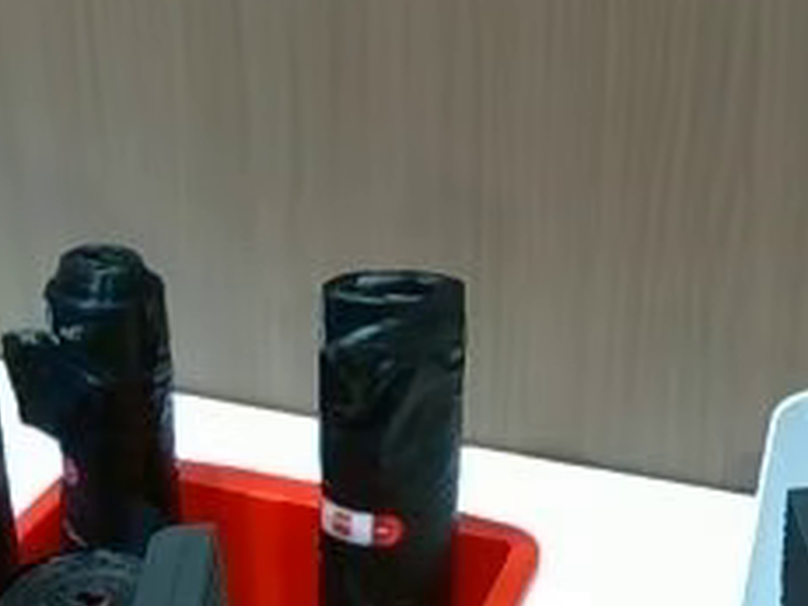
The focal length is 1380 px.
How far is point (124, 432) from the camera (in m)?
0.450
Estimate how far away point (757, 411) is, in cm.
59.9
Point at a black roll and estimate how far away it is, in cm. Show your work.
Location: (390, 362)
Edges: (323, 521), (452, 521)
Size in the image = 452 - 323 = 129 px
True size ≈ 4.1 cm
Depth = focal length × true size / size in the image = 1380 × 4.1 / 129 = 43.9 cm
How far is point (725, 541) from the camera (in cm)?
58.0
